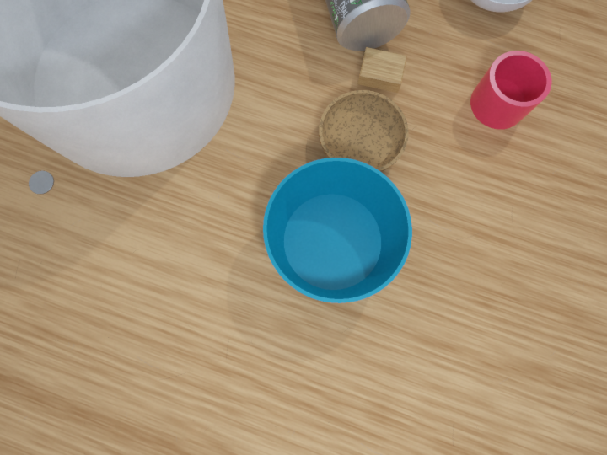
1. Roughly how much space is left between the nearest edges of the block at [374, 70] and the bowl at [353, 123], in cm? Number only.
1.8
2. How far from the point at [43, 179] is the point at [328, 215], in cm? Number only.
28.1
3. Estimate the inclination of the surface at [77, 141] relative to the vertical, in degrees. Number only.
2
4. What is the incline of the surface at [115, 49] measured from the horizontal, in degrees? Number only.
0
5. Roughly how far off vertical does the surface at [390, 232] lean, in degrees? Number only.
15
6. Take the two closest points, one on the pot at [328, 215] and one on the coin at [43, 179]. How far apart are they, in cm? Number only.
22.3
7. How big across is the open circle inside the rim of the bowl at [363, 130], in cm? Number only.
8.0
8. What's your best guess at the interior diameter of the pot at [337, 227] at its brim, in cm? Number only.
11.6
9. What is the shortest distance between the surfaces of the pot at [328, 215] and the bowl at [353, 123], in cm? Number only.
1.1
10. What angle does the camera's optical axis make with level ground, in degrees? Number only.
77
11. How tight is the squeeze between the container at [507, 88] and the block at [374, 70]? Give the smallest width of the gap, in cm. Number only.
7.5
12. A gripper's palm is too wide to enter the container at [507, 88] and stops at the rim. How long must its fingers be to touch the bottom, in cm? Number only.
4.0
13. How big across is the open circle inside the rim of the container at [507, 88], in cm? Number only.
4.8
